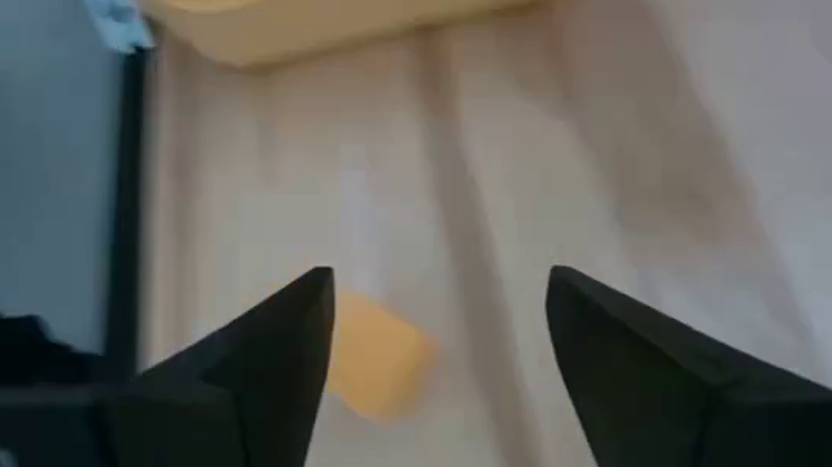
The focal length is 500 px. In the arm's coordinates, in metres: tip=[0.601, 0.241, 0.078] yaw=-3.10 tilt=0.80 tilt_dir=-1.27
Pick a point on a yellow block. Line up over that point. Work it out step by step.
Yellow block: pixel (384, 350)
Spot straight below the gripper: (478, 338)
Gap right in the picture ≈ -0.028 m
Gap up in the picture ≈ -0.005 m
Picture right, in the arm's axes = (cos(yaw), sin(yaw)) = (cos(-3.10), sin(-3.10)) = (-0.999, -0.042)
Picture up, in the arm's axes = (-sin(yaw), cos(yaw)) = (0.042, -0.999)
Move = gap right × picture right + gap up × picture up = -0.028 × (-0.999, -0.042) + (-0.005) × (0.042, -0.999) = (0.028, 0.006) m
New position = tip + move = (0.601, 0.241) + (0.028, 0.006) = (0.629, 0.247) m
Distance to move = √(0.028² + 0.006²) = 0.029 m
Lined up before moving (within 0.02 m)? 0.029 ≥ 0.02, so no
